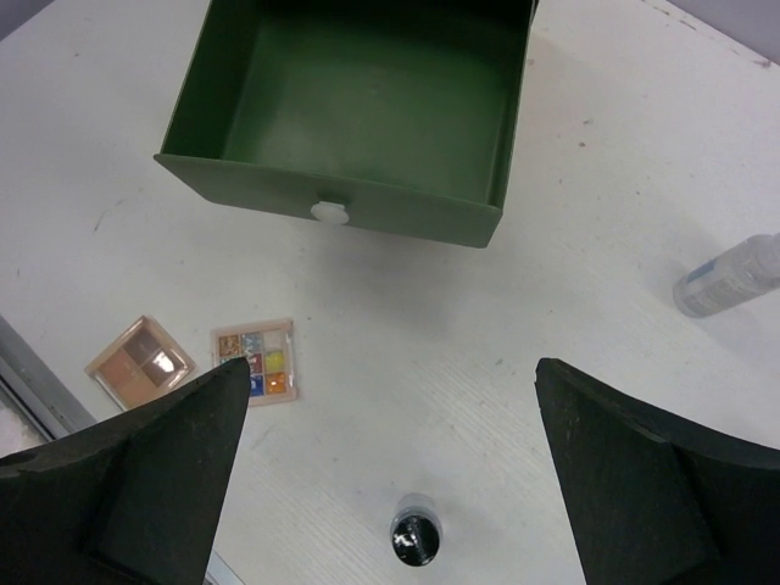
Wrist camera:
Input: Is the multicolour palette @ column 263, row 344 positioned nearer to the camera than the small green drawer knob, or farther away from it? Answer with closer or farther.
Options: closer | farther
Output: farther
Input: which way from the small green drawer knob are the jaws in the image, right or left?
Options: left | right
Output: right
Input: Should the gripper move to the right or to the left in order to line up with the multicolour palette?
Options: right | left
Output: left
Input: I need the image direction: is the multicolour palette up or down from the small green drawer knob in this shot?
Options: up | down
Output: down
